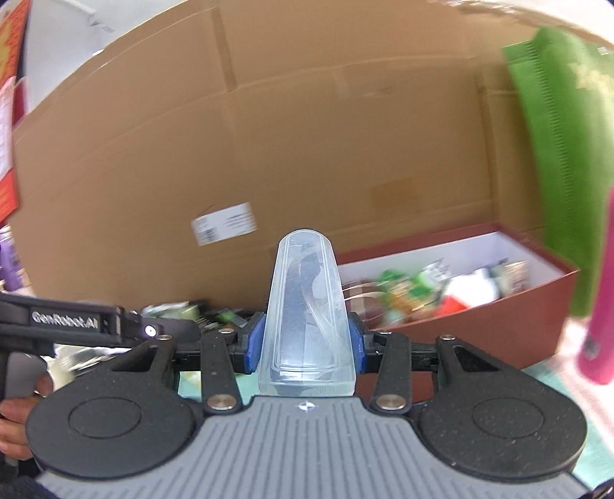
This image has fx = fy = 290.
<question>Pick the farther one: the spot at (252, 237) or the spot at (416, 130).</question>
<answer>The spot at (252, 237).</answer>
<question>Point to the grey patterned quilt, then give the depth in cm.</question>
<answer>I can't answer that: there isn't a grey patterned quilt in the photo.</answer>
